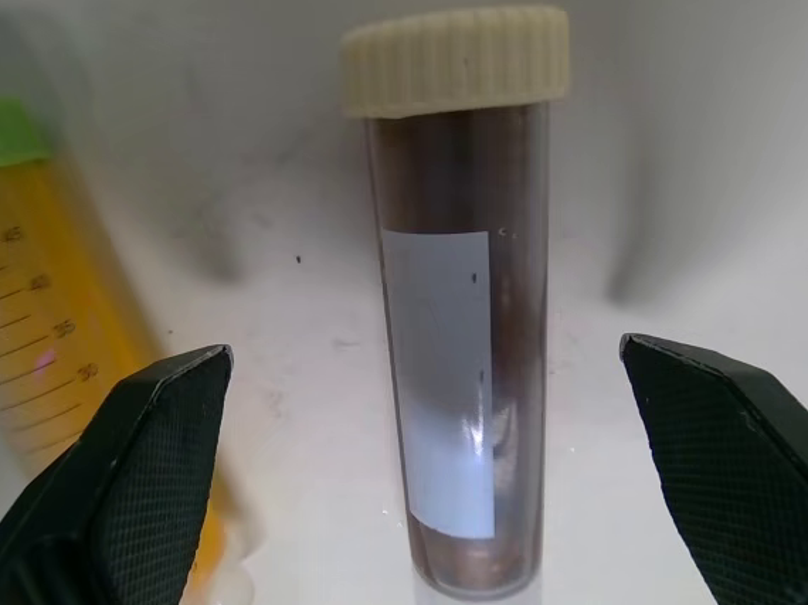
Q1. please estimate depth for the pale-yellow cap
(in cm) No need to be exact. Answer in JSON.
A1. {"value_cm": 7}

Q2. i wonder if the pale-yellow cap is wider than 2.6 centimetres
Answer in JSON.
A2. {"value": false}

